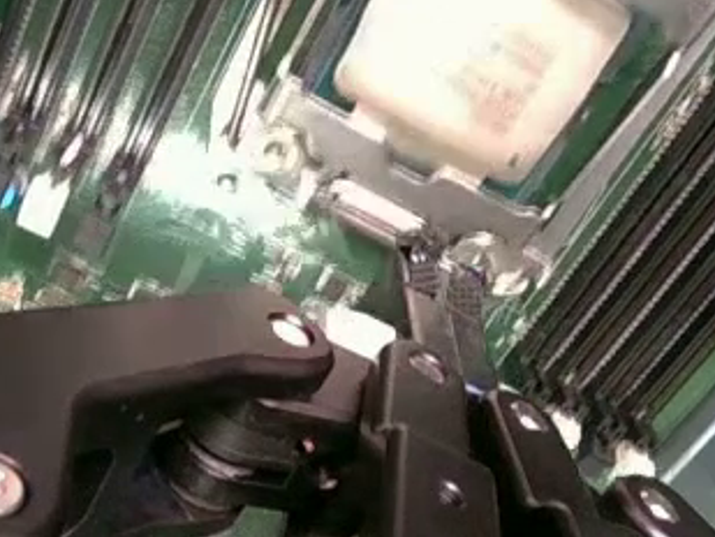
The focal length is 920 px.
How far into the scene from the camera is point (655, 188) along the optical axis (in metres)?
0.186

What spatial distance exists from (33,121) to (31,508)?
11.8 centimetres

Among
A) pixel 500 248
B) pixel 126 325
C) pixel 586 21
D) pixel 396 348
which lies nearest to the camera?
pixel 126 325

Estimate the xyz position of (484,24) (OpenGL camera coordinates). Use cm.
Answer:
(2.2, 4.3, -16.5)

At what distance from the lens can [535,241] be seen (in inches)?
7.51

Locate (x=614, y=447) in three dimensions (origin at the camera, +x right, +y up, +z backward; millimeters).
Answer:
(57, -40, -200)

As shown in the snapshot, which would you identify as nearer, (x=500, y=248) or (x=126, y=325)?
(x=126, y=325)

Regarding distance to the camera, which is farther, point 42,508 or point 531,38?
point 531,38

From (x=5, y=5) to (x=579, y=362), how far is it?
13.4 centimetres

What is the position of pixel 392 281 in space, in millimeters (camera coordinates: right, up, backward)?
(6, -2, -162)

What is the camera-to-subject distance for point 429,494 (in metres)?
0.093

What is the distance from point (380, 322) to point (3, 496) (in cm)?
8.2

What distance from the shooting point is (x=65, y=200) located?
17.0cm

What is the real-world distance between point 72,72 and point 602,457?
13.3 cm

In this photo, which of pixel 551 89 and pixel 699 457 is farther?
pixel 699 457

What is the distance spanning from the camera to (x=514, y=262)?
190mm

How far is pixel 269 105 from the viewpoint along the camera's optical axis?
0.174 m

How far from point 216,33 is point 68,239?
0.054 m

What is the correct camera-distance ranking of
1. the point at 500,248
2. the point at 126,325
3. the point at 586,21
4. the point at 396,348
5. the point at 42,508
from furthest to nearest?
the point at 500,248, the point at 586,21, the point at 396,348, the point at 126,325, the point at 42,508

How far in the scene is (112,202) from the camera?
0.579 ft

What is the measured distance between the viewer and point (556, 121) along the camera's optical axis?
0.173 metres

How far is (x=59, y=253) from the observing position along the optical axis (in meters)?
0.192

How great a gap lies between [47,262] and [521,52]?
105 mm
